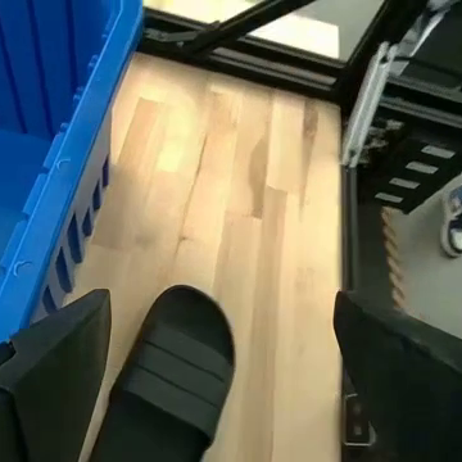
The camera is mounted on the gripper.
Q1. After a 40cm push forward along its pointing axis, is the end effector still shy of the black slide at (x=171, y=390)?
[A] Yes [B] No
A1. B

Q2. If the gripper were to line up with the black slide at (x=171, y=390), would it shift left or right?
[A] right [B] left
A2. B

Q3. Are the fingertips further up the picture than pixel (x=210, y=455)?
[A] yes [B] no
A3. A

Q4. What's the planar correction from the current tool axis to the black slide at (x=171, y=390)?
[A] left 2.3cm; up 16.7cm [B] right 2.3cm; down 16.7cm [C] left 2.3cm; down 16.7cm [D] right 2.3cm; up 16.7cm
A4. C

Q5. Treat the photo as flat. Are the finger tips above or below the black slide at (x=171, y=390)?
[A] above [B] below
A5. A

